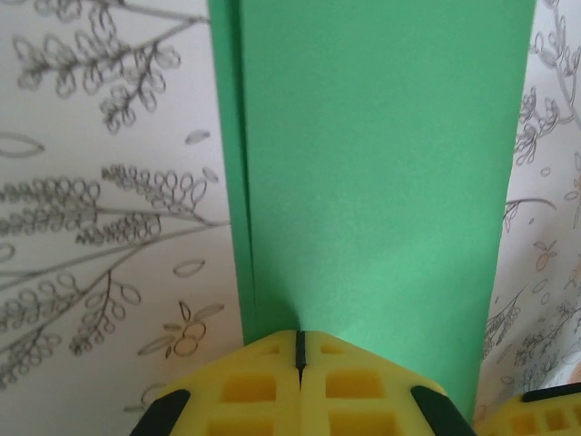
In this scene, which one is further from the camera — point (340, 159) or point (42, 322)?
point (340, 159)

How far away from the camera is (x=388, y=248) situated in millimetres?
102

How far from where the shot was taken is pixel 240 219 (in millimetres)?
79

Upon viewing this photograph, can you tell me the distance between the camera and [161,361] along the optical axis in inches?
3.06

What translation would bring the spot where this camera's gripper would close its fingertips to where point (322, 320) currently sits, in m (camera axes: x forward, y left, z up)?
(0.003, -0.006, 0.006)

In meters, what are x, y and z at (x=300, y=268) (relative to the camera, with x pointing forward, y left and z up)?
(0.089, -0.002, -0.012)

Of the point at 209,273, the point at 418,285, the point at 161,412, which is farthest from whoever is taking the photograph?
the point at 418,285

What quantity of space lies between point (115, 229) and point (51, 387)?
33 mm

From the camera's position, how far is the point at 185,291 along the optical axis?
7.6 centimetres

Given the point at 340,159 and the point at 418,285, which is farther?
the point at 418,285

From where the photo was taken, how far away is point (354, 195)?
92 mm

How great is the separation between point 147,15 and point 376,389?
0.263 ft

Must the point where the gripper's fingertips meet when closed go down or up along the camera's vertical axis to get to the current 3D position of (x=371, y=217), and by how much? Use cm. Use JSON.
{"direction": "up", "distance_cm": 3.5}

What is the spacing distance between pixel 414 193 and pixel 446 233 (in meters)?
0.022

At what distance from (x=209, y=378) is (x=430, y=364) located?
93 mm

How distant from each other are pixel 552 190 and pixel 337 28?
0.119 m

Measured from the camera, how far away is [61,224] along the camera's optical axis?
2.45 inches

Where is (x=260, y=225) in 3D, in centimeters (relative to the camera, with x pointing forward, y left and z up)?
(8.1, 0.7, -0.2)

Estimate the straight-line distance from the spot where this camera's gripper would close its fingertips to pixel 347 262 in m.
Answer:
0.026

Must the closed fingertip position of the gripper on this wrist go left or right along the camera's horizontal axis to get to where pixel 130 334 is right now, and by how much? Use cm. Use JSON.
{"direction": "left", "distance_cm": 3.6}

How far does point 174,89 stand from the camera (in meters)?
0.066

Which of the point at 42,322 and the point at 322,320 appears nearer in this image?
the point at 42,322

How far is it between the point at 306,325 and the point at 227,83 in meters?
0.063

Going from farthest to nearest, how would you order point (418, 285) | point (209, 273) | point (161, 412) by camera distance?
1. point (418, 285)
2. point (209, 273)
3. point (161, 412)

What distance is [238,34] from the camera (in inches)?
2.71

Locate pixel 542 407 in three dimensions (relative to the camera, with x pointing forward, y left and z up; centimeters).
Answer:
(14.7, -10.4, -7.9)

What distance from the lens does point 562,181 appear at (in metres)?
0.144
